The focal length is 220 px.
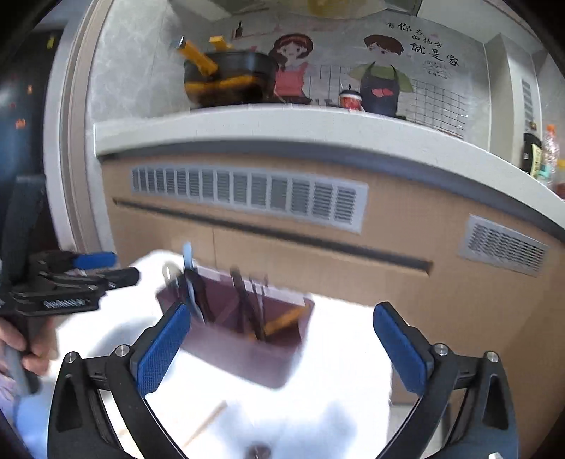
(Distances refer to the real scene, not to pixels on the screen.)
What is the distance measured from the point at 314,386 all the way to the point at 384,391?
10.3cm

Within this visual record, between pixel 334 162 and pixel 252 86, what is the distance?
1.337 ft

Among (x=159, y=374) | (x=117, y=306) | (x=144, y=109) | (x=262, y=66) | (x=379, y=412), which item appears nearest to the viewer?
(x=159, y=374)

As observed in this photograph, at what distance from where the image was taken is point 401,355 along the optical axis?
7.5cm

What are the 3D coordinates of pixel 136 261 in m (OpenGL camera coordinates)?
(-0.500, -0.076, -0.626)

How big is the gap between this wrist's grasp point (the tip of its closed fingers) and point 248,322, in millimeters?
163

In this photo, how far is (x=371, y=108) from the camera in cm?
69.5

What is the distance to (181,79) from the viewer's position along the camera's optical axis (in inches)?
28.02

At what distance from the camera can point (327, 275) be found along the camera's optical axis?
39.9 centimetres

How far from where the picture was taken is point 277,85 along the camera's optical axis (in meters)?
0.771

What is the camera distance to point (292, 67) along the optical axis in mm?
714

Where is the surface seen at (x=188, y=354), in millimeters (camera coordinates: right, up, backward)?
(-139, -170, -270)

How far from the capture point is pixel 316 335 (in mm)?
329

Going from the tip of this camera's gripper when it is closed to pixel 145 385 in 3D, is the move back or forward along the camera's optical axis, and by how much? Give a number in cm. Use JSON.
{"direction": "back", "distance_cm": 7.1}

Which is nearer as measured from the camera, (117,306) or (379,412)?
(379,412)

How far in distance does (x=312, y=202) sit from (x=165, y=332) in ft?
1.015

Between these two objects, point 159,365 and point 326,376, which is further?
point 326,376

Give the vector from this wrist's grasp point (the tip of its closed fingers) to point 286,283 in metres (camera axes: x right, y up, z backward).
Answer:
(0.009, -0.053, -0.310)

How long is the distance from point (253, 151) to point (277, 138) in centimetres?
6.3

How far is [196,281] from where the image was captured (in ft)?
0.921

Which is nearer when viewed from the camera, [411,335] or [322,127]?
[411,335]

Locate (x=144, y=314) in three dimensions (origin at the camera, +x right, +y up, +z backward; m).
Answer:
(-0.248, -0.135, -0.321)

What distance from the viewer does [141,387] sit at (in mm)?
55

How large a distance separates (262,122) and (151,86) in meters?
0.709

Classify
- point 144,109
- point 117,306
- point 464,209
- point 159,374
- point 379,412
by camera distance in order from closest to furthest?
1. point 159,374
2. point 379,412
3. point 464,209
4. point 117,306
5. point 144,109

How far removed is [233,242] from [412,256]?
348mm

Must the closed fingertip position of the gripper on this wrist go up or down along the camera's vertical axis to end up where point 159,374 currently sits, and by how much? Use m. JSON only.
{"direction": "down", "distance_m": 0.023}
